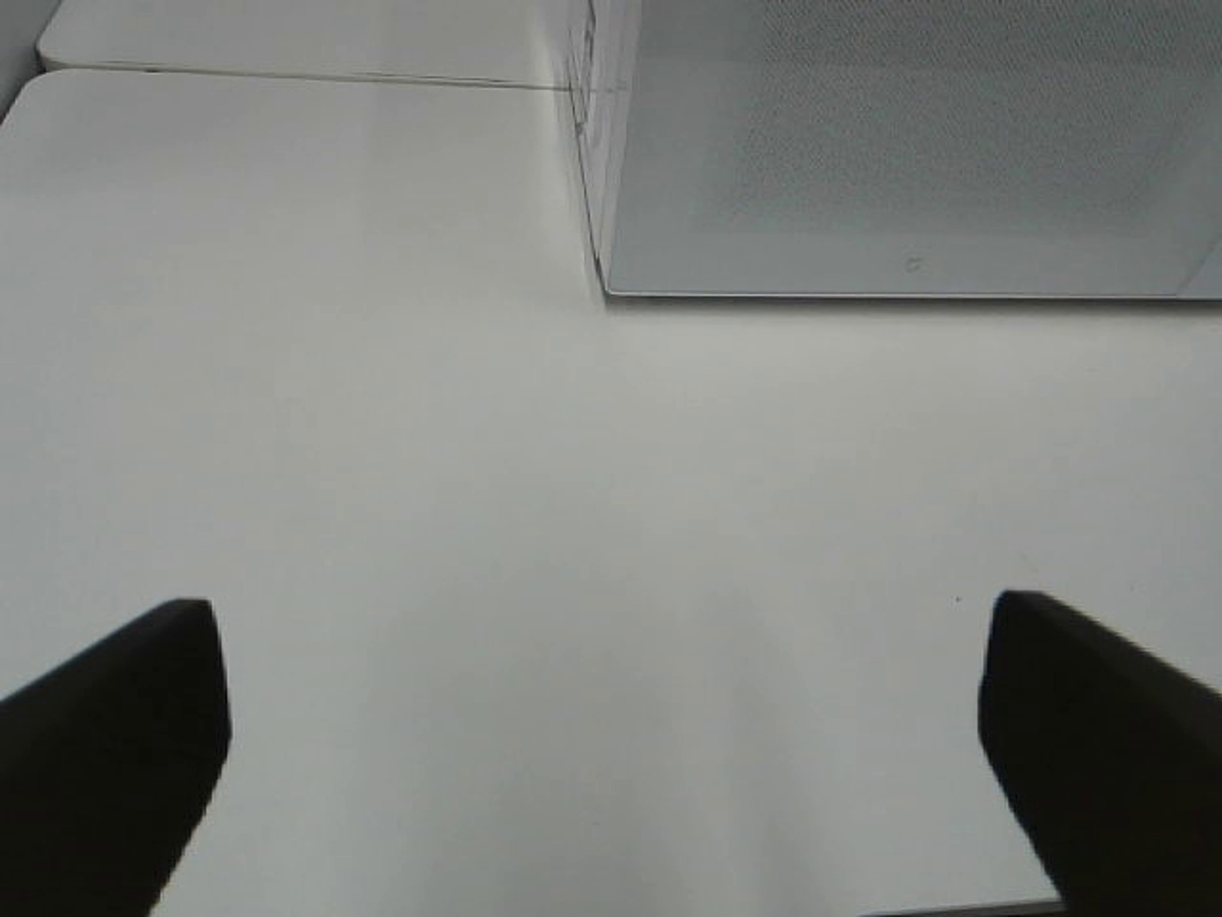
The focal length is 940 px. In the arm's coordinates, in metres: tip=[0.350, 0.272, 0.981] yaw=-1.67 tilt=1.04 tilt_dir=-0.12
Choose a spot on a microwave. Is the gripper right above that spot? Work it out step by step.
Microwave: at (778, 148)
Spot straight below the gripper: below the picture
Offset right in the picture ≈ 0.093 m
Offset up in the picture ≈ 0.335 m
Picture right, in the arm's axes = (cos(yaw), sin(yaw)) = (cos(-1.67), sin(-1.67)) = (-0.099, -0.995)
Picture up, in the arm's axes = (-sin(yaw), cos(yaw)) = (0.995, -0.099)
Move = offset right × picture right + offset up × picture up = 0.093 × (-0.099, -0.995) + 0.335 × (0.995, -0.099) = (0.324, -0.126) m
Goal = tip + move = (0.350, 0.272) + (0.324, -0.126) = (0.674, 0.146) m
Length of the move = √(0.324² + (-0.126)²) = 0.348 m
Lined up (within 0.02 m)? 0.348 ≥ 0.02, so no
